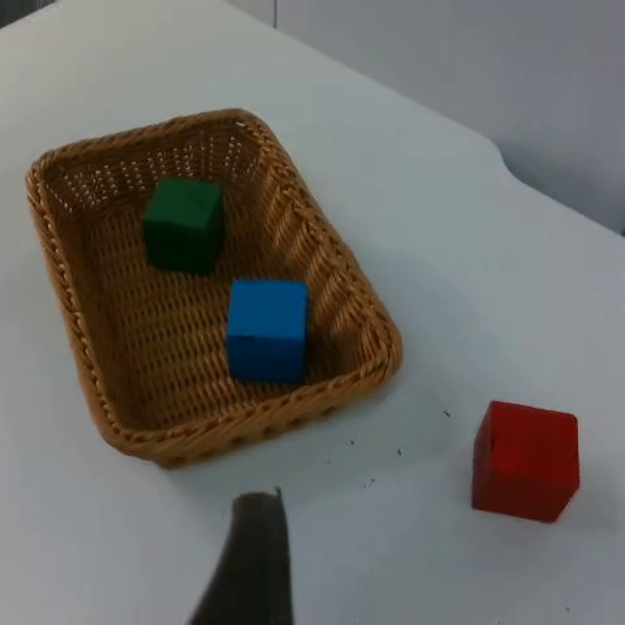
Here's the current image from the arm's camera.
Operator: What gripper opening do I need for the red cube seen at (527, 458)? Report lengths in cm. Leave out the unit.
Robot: 6.1
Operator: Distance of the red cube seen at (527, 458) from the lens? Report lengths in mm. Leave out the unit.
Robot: 453
